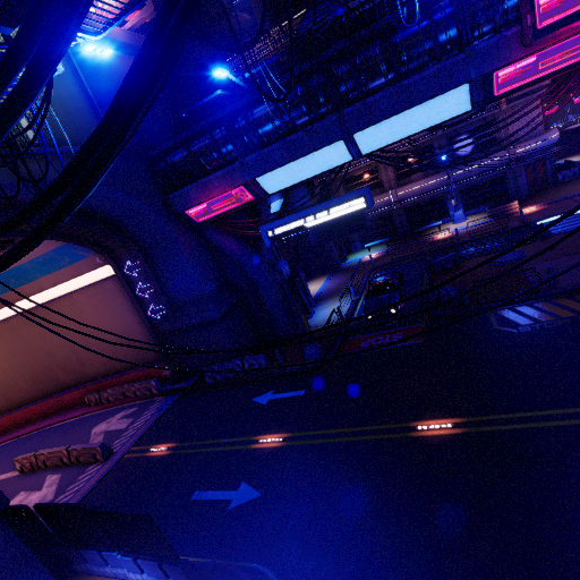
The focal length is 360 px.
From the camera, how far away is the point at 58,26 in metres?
3.27

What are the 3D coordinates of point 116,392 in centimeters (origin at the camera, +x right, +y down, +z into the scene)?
(-1174, 700, 2435)

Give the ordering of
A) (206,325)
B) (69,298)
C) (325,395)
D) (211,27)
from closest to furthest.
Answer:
(325,395)
(206,325)
(69,298)
(211,27)

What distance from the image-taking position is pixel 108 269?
23.3 m

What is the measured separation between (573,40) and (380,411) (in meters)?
14.4

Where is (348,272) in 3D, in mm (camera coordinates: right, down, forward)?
(5180, -1460, 32056)

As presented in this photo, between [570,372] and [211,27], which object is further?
[211,27]

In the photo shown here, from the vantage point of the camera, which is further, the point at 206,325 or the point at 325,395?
the point at 206,325

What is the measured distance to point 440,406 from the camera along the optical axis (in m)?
12.2

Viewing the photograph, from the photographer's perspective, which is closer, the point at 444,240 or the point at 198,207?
the point at 198,207

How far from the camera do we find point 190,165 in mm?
18897

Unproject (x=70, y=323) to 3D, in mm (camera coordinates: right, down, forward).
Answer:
(-15041, 2373, 25166)

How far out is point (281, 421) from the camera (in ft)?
48.9

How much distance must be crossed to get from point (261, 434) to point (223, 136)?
44.9ft

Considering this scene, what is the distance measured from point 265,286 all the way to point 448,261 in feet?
38.5

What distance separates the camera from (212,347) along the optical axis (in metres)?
21.4

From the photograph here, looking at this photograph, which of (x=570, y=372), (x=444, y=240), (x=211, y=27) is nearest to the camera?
(x=570, y=372)

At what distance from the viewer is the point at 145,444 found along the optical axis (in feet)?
57.6

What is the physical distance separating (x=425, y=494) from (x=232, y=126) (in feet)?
54.4

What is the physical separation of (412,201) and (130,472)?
102ft

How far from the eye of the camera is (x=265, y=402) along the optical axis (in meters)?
16.9

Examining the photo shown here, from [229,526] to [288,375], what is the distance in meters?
8.53

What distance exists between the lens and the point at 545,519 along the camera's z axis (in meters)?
7.53
